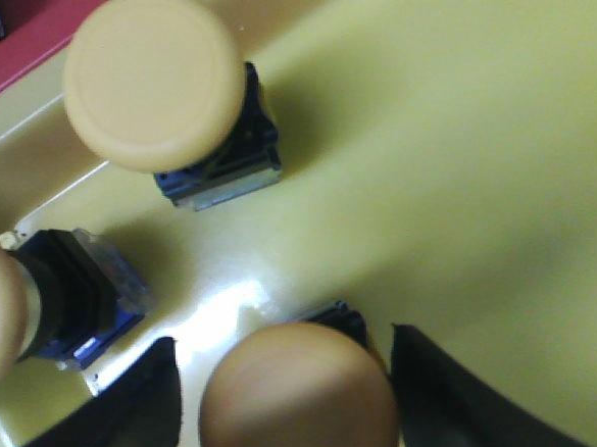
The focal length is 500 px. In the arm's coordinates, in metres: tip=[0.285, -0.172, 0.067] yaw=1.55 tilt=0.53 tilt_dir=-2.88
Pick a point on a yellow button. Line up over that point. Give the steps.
Yellow button: pixel (155, 71)
Going straight down, the gripper lands at: (290, 370)
Offset right in the picture ≈ -0.023 m
Offset up in the picture ≈ 0.066 m
Picture right, in the arm's axes = (cos(yaw), sin(yaw)) = (cos(1.55), sin(1.55)) = (0.021, 1.000)
Picture up, in the arm's axes = (-sin(yaw), cos(yaw)) = (-1.000, 0.021)
Move = offset right × picture right + offset up × picture up = -0.023 × (0.021, 1.000) + 0.066 × (-1.000, 0.021) = (-0.066, -0.022) m
Goal = tip + move = (0.285, -0.172) + (-0.066, -0.022) = (0.219, -0.194) m
Distance to move = √((-0.066)² + (-0.022)²) = 0.070 m
Lined up before the move (within 0.02 m)? 0.070 ≥ 0.02, so no
